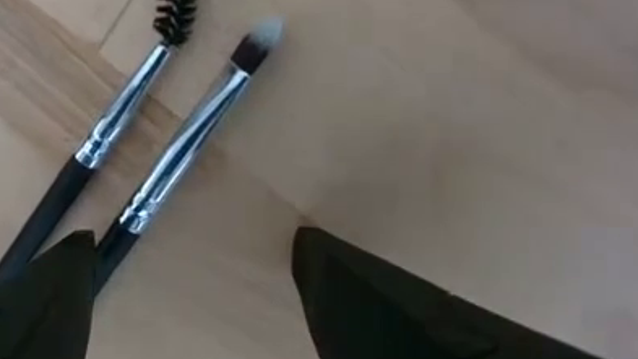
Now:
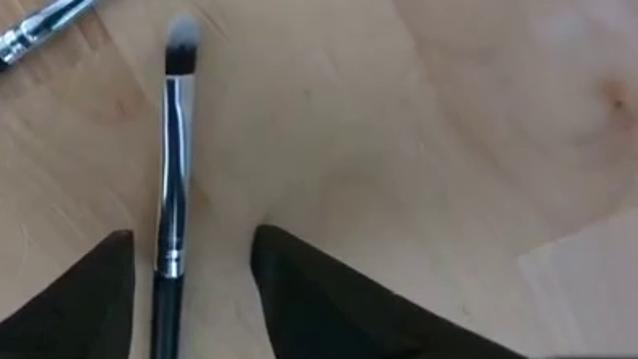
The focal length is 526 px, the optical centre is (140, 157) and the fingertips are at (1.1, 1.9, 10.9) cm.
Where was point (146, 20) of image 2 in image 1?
[198, 87]
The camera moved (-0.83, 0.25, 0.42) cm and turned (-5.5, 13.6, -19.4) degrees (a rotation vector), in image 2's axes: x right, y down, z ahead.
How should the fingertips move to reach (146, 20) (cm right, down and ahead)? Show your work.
Match in image 1: (198, 87)
Lens distortion: small
With the camera's turn undone = (198, 87) rotated by (5.5, -13.6, 19.4) degrees = (104, 38)
Parallax in x = 104 - 146 = -42 px
Pixels from centre = 104 - 140 = -36 px
Depth = (focal length * move right - pixels from centre * move ahead) / parallax = (526 * (-0.83) - (-36) * 0.42) / (-42) = (-436.58 - (-15.12)) / (-42) = -421.46 / (-42) = 10.0 cm
Right of the camera = (x - centre x) * depth / focal length = (146 - 140) * 10.0 / 526 = 0.1 cm
Down from the camera = (y - centre y) * depth / focal length = (20 - 157) * 10.0 / 526 = -2.6 cm
Offset = (right, down, depth) - fingertips = (0.1, -2.6, 10.0) - (1.1, 1.9, 10.9) = (-1.0, -4.5, -0.9) cm
If I closed now, would that point be between the fingertips? no
